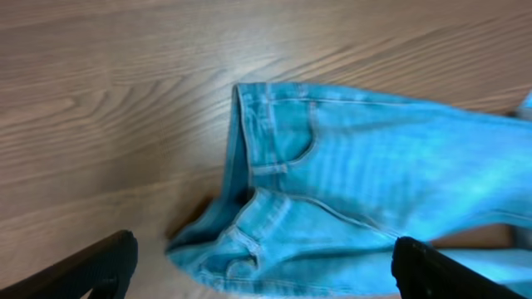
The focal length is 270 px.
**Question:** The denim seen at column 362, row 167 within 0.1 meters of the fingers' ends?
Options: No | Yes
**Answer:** No

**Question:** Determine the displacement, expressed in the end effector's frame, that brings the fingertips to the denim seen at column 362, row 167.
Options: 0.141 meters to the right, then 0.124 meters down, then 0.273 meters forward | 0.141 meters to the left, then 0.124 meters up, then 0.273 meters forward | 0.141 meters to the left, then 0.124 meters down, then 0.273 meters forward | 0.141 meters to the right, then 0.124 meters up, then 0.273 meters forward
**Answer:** 0.141 meters to the right, then 0.124 meters down, then 0.273 meters forward

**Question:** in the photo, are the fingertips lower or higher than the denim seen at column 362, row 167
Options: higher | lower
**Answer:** lower

